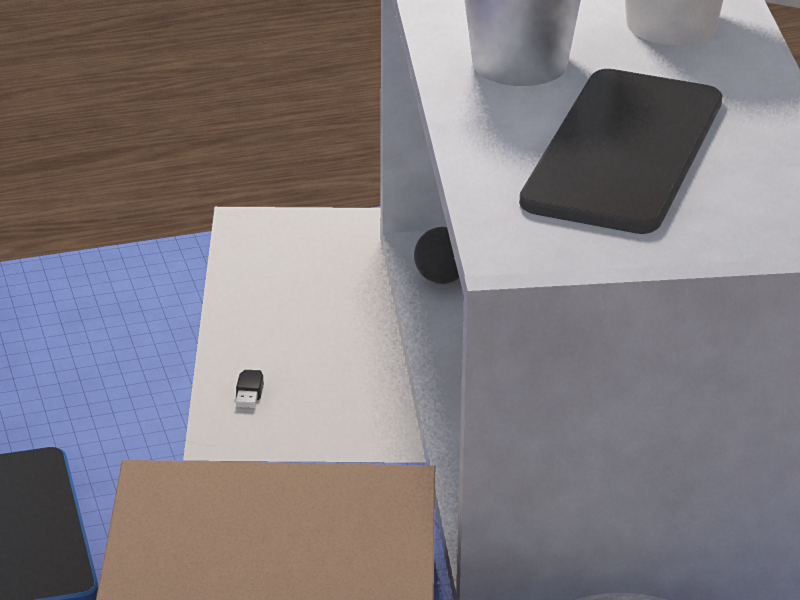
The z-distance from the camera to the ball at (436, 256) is 5.4 ft.
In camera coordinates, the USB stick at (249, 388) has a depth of 5.2 ft.
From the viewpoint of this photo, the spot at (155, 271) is 5.6 ft away.
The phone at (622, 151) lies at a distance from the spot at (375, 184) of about 6.9 ft.
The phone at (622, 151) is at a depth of 4.5 ft.
